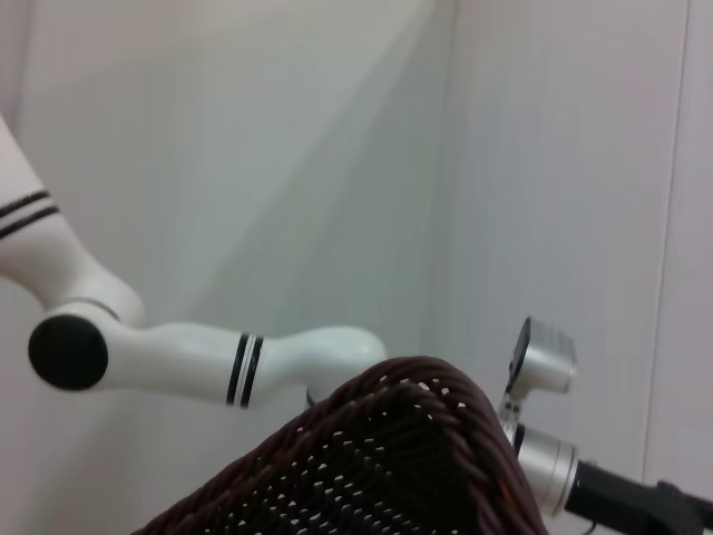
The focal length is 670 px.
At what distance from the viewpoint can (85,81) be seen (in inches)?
48.67

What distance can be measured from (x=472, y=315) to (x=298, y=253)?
1.164 feet

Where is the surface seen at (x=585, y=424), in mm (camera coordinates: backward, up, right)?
(-849, -194, 277)

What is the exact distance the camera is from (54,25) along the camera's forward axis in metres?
1.234

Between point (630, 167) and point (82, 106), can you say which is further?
point (82, 106)

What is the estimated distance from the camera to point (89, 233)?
1.218m

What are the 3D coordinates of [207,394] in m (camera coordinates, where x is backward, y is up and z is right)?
(-0.653, -0.121, -0.151)

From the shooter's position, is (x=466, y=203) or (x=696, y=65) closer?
(x=696, y=65)

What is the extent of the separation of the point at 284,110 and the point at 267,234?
244 millimetres

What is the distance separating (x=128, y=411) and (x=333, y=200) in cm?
53.5

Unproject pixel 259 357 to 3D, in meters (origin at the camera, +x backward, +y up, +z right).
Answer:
(-0.654, -0.086, -0.102)

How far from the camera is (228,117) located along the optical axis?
128.7 centimetres

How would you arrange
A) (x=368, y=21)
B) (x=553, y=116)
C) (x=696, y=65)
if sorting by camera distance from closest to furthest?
(x=696, y=65) < (x=553, y=116) < (x=368, y=21)

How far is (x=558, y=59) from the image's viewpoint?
1.033 metres

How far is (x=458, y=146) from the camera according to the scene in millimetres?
1338

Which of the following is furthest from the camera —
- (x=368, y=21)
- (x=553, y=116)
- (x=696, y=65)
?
(x=368, y=21)

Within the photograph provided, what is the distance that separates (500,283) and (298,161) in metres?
0.468

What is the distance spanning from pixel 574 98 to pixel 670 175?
0.790 ft

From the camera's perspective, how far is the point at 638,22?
86.6cm

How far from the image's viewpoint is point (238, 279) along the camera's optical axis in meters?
1.266

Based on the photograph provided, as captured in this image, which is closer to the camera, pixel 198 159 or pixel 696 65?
pixel 696 65

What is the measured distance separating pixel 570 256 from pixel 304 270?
53.7 cm

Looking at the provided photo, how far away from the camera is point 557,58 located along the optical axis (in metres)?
1.037
